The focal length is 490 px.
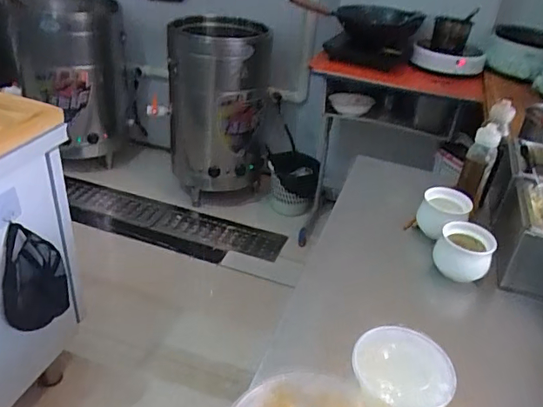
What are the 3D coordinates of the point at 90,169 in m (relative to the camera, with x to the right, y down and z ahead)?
(-1.025, -0.195, 2.781)

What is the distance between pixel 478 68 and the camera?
186.3 centimetres

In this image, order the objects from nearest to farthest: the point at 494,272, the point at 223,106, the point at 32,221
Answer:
the point at 494,272, the point at 32,221, the point at 223,106

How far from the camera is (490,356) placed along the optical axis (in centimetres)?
78.1

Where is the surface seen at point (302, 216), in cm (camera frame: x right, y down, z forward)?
(15.7, 6.9, 249.7)

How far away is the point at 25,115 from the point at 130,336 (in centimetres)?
86.5

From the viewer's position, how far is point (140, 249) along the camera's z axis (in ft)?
7.241

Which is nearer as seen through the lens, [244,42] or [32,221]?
[32,221]

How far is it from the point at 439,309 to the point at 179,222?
161.6cm

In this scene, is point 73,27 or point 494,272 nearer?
point 494,272

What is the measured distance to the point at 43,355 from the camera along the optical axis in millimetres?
1238

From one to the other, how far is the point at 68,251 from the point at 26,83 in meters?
1.619

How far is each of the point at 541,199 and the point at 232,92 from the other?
1.459m

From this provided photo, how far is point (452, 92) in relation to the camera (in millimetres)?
1832

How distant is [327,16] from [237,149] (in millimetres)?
712

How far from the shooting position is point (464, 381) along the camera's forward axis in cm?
79.7

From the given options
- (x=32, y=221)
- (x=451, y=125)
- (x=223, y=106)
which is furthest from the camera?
(x=223, y=106)

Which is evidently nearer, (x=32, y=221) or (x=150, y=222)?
(x=32, y=221)

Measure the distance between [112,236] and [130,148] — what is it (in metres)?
0.799

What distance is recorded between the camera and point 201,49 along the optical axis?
2077 mm

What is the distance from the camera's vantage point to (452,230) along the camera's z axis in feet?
2.667

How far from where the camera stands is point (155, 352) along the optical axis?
1661mm

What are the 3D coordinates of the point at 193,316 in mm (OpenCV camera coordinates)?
(-274, 399, 1722)
